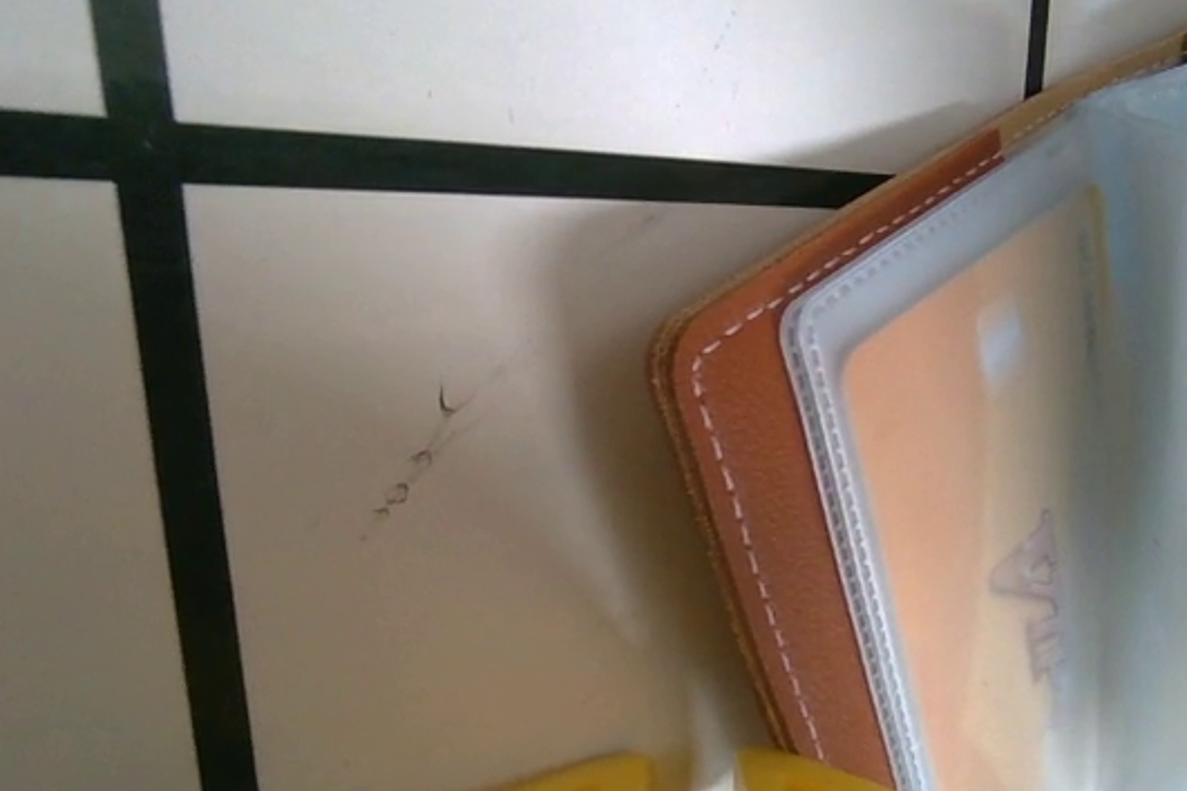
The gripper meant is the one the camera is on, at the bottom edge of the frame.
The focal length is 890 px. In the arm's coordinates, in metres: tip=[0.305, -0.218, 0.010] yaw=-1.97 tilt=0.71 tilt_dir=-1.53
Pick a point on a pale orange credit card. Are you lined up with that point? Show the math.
Pale orange credit card: at (973, 550)
Where the gripper would land if lowered straight down: (678, 778)
Error right in the image ~ 0.027 m
Error up in the image ~ 0.024 m
Image right, in the arm's axes = (cos(yaw), sin(yaw)) = (cos(-1.97), sin(-1.97)) = (-0.389, -0.921)
Image up, in the arm's axes = (-sin(yaw), cos(yaw)) = (0.921, -0.389)
Move = error right * image right + error up * image up = 0.027 * (-0.389, -0.921) + 0.024 * (0.921, -0.389) = (0.012, -0.034) m
New position = tip + move = (0.305, -0.218) + (0.012, -0.034) = (0.317, -0.252) m
Length of the move = sqrt(0.012**2 + (-0.034)**2) = 0.036 m
Lined up (within 0.02 m)? 0.036 >= 0.02, so no
